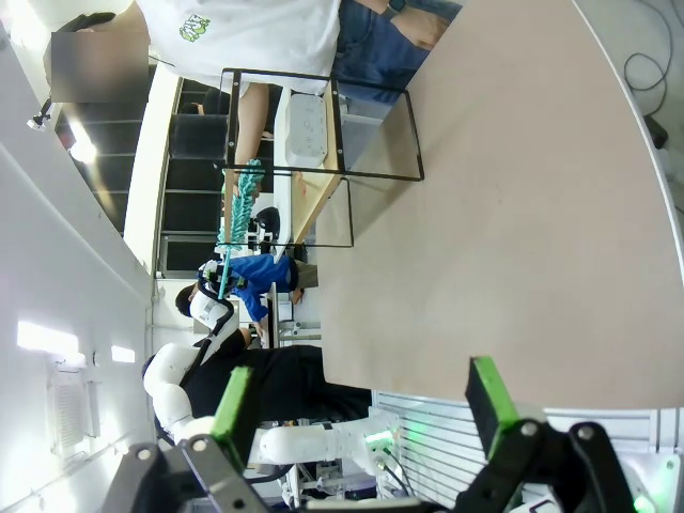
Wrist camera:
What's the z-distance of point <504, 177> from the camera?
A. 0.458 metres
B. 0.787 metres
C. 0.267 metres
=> A.
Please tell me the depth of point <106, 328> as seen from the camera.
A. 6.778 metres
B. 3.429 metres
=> B.
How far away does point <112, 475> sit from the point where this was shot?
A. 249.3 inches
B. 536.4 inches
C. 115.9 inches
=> C.
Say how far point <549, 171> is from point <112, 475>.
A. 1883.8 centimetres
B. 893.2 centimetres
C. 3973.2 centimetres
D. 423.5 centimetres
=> D.
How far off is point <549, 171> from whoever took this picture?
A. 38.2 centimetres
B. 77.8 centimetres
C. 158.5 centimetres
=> A.
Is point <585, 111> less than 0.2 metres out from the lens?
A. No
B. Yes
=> A.
